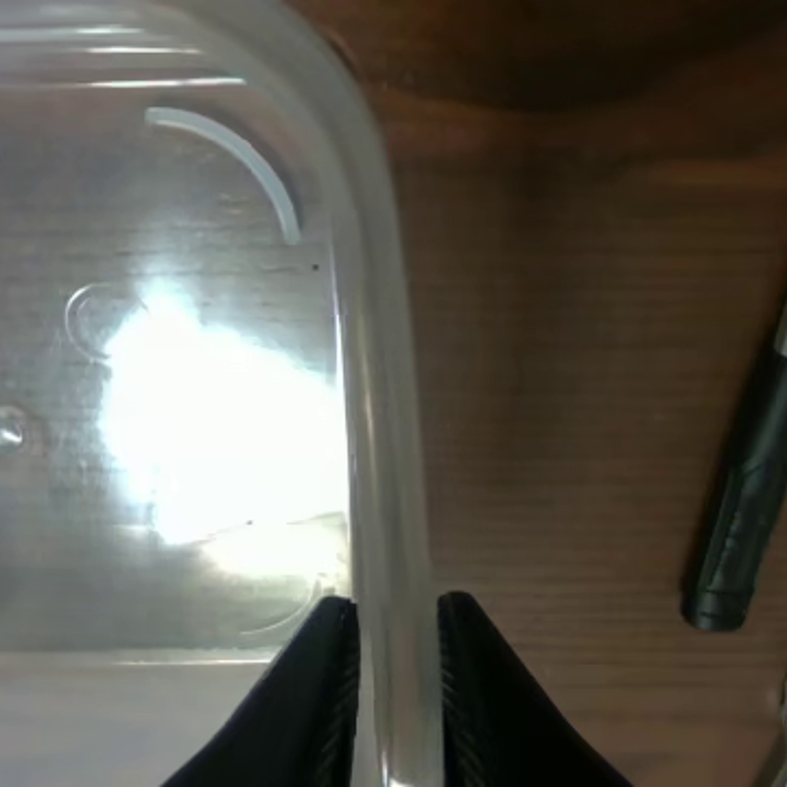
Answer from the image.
<question>Which way must you shift to be aligned with the container near x=57, y=444: left or right?
A: left B: right</question>
<answer>A</answer>
<question>For the next grasp on the screwdriver near x=768, y=427, shift left or shift right?
A: right B: left</question>
<answer>A</answer>
<question>Quick check: fingertips to the container near x=57, y=444, along the approach axis, how far?
A: 12 inches B: 3 inches C: 6 inches</question>
<answer>B</answer>
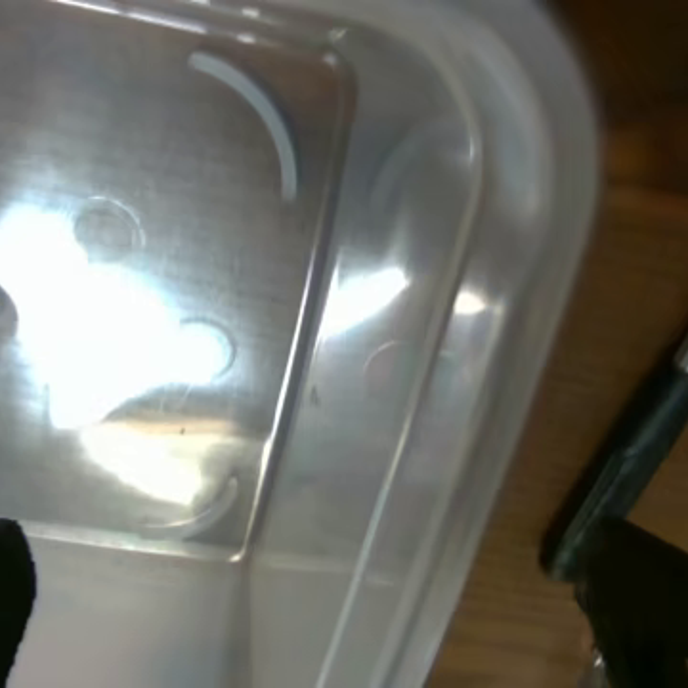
<question>Which way must you shift to be aligned with the container near x=134, y=251: left or right?
A: left B: right</question>
<answer>A</answer>
<question>Quick check: fingertips to the container near x=134, y=251, along the approach axis, how far?
A: 2 inches B: 3 inches</question>
<answer>B</answer>
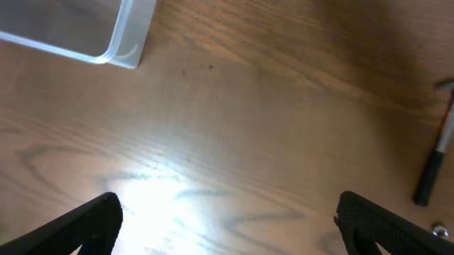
<question>Which way must you shift to be aligned with the container near x=92, y=31: left or right?
A: left B: right</question>
<answer>A</answer>
<question>Quick check: fingertips to the container near x=92, y=31, along the approach axis, how far?
A: 1 inch B: 3 inches C: 5 inches D: 11 inches</question>
<answer>D</answer>
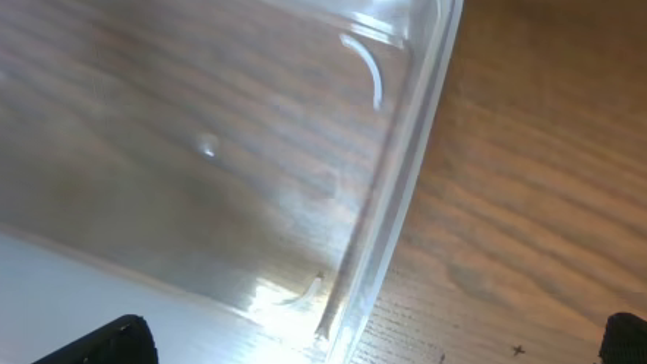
<question>Which way must you shift to be aligned with the container near x=176, y=69: left or right?
A: left B: right</question>
<answer>A</answer>
<question>Quick check: fingertips to the container near x=176, y=69, along the approach axis, how far?
A: 4 inches B: 10 inches C: 15 inches D: 7 inches</question>
<answer>D</answer>
